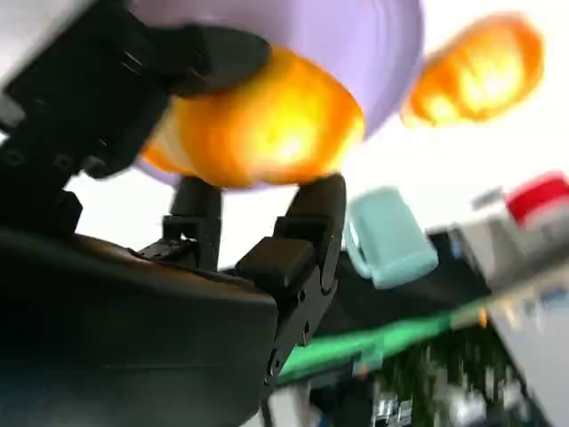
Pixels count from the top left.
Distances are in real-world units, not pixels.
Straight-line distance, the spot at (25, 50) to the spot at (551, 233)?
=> about 187.4 cm
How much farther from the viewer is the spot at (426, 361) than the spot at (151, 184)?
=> about 335.0 cm
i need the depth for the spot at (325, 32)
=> about 20.7 cm
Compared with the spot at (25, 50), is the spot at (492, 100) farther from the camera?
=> yes
